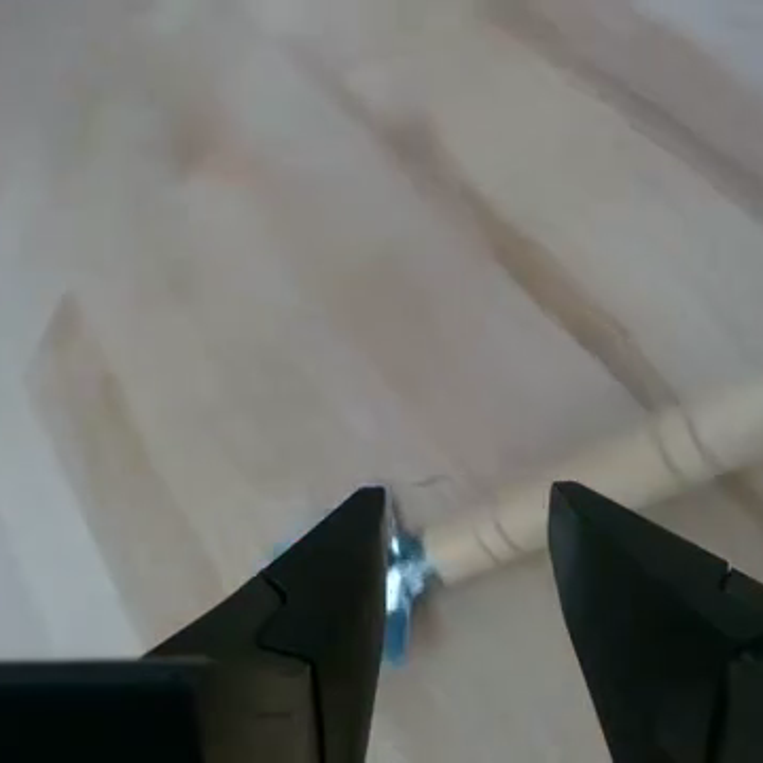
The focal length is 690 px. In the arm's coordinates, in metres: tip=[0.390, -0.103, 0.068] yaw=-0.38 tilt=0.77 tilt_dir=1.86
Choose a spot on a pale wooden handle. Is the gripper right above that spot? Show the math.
Pale wooden handle: pixel (704, 437)
Spot straight below the gripper: (593, 521)
Gap right in the picture ≈ 0.030 m
Gap up in the picture ≈ 0.017 m
Picture right, in the arm's axes = (cos(yaw), sin(yaw)) = (cos(-0.38), sin(-0.38)) = (0.929, -0.371)
Picture up, in the arm's axes = (-sin(yaw), cos(yaw)) = (0.371, 0.929)
Move = gap right × picture right + gap up × picture up = 0.030 × (0.929, -0.371) + 0.017 × (0.371, 0.929) = (0.034, 0.005) m
New position = tip + move = (0.390, -0.103) + (0.034, 0.005) = (0.424, -0.098) m
Length of the move = √(0.034² + 0.005²) = 0.034 m
Lined up (within 0.02 m)? 0.034 ≥ 0.02, so no
